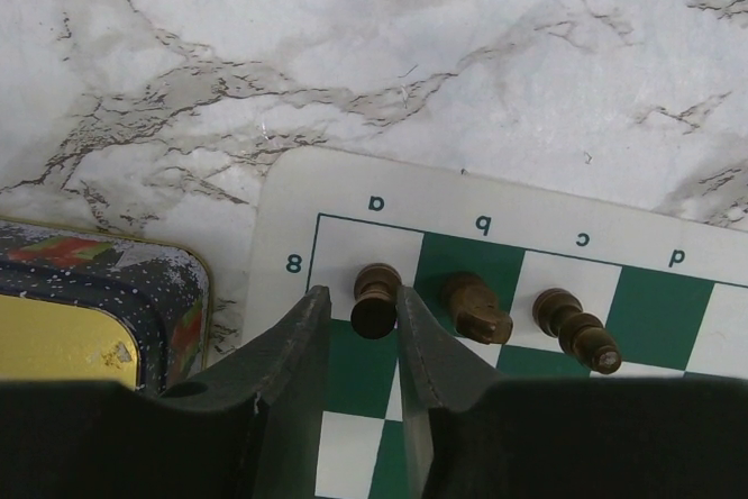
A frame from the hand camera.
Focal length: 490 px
Q1. gap between jaw tips and the board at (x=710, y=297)?
A1. 0.133 m

